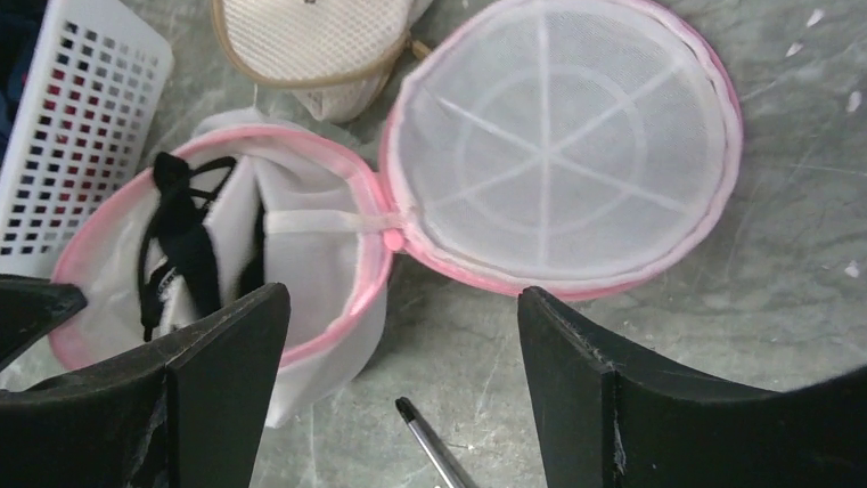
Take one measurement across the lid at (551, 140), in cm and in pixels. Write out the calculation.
Actual span ≈ 15.2 cm
Edge pixels: (387, 128), (739, 154)
Apparent span = √((739 − 387)² + (154 − 128)²) = 353 px
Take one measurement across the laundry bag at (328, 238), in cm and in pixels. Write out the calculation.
Actual span ≈ 34.4 cm
Edge pixels: (54, 349), (727, 79)
Apparent span = √((727 − 54)² + (349 − 79)²) = 725 px
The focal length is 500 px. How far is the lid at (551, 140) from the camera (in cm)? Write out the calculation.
Distance = focal length × actual span / apparent span = 500 × 15.2 / 353 = 21.5 cm
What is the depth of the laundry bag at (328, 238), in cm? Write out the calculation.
Distance = focal length × actual span / apparent span = 500 × 34.4 / 725 = 23.7 cm
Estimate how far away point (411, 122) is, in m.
0.234
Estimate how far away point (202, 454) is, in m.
0.091
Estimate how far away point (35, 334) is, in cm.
24.3
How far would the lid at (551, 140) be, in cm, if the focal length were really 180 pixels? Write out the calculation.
Distance = focal length × actual span / apparent span = 180 × 15.2 / 353 = 7.8 cm
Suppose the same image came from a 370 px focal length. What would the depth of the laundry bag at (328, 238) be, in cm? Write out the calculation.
Distance = focal length × actual span / apparent span = 370 × 34.4 / 725 = 17.6 cm
